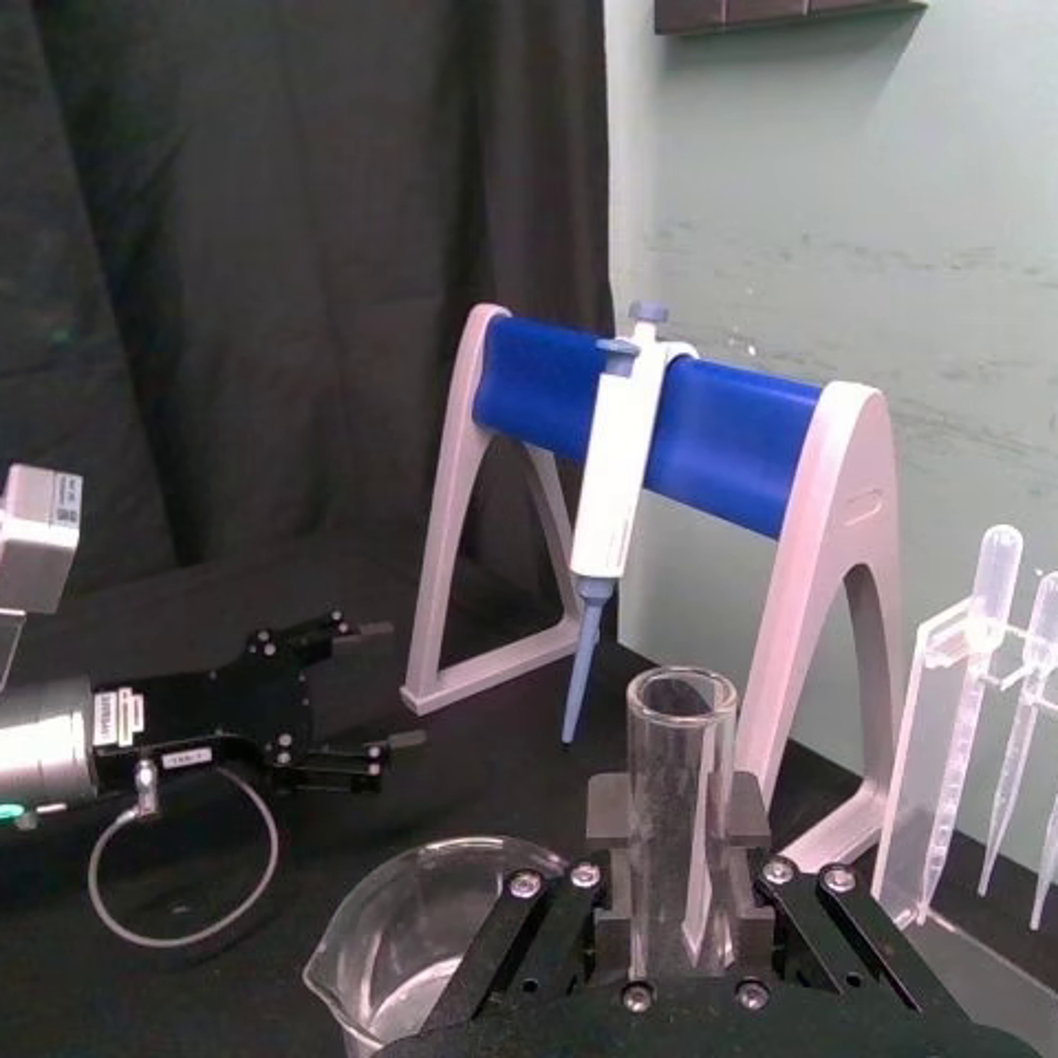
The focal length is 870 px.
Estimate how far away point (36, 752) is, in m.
0.377
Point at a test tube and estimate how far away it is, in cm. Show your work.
Position in the image: (664, 865)
Endpoints: (631, 823), (726, 823)
Size in pixels = 726 - 631 = 95 px
Physical size ≈ 1.5 cm
Distance from the camera = focal length × physical size / size in pixels = 870 × 1.5 / 95 = 13.7 cm
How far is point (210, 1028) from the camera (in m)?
0.391
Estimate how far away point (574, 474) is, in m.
1.020
